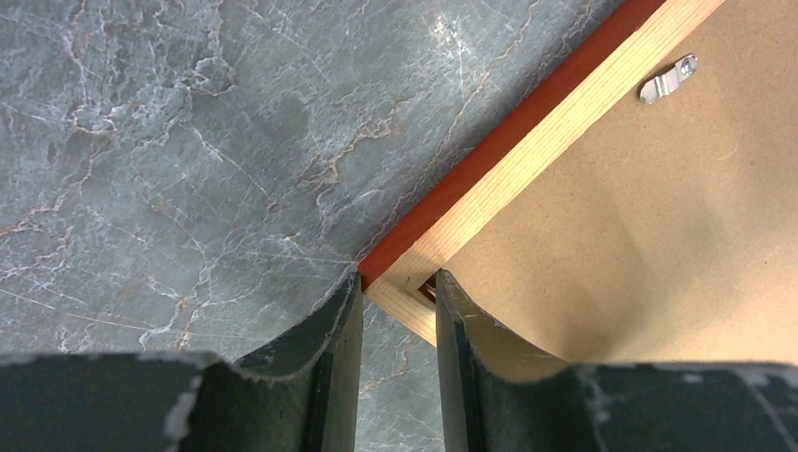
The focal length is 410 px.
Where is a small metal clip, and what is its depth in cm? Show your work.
Position in the image: (666, 82)
Edges: (641, 99), (697, 61)
Apparent size = √((697 − 641)² + (99 − 61)²) = 68 px
Physical size ≈ 2.4 cm
Distance = focal length × physical size ÷ apparent size = 410 × 2.4 ÷ 68 = 14.5 cm
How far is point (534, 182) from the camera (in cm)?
14.8
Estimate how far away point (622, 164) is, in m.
0.155
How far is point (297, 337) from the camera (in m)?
0.085
